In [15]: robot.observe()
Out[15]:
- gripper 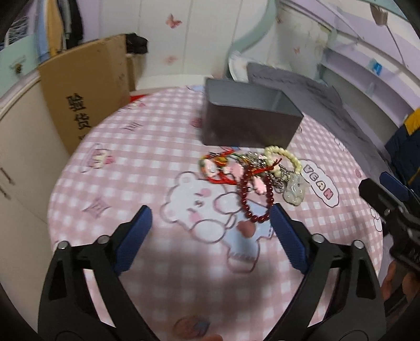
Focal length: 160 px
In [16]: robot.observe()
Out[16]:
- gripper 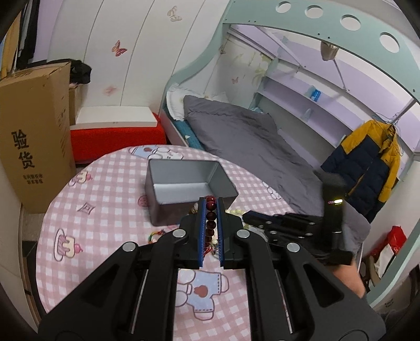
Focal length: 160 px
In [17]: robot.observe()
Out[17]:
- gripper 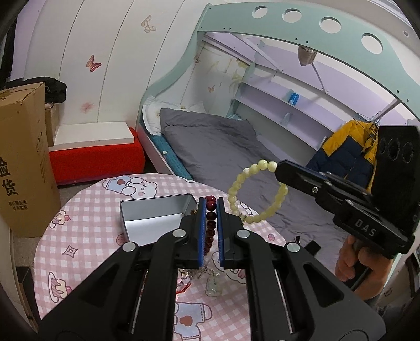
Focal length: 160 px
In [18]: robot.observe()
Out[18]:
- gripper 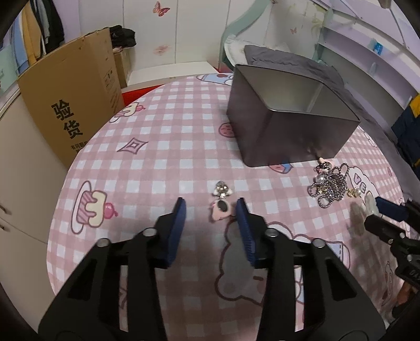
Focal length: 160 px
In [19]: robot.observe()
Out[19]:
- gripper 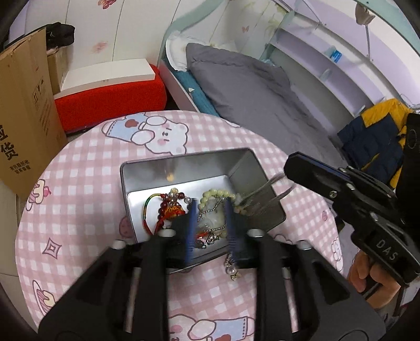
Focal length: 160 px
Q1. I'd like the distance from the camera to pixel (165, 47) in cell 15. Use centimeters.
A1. Approximately 104.0 centimetres.

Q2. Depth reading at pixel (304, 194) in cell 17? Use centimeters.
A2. Looks like 102.7 centimetres.

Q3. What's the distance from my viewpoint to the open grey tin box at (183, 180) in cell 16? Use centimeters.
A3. Somewhere near 33.0 centimetres.

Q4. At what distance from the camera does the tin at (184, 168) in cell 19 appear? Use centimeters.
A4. I'd estimate 16.7 centimetres.

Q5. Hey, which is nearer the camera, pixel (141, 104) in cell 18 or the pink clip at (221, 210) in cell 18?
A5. That's the pink clip at (221, 210) in cell 18.

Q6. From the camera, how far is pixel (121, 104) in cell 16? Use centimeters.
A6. Roughly 117.2 centimetres from the viewpoint.

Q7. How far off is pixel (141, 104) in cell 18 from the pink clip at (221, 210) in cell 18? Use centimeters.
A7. My estimate is 17.8 centimetres.

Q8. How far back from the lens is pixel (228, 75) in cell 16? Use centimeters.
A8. Depth: 152.5 centimetres.

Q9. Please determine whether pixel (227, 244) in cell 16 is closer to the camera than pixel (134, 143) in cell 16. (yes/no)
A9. Yes

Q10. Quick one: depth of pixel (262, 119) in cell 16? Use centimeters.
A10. 161.9 centimetres, roughly.

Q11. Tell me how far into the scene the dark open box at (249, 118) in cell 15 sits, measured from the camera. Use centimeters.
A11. Depth: 19.8 centimetres.

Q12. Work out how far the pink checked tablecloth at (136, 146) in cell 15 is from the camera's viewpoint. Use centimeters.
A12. About 20.7 centimetres.

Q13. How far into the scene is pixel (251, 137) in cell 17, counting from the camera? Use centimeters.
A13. Approximately 171.5 centimetres.

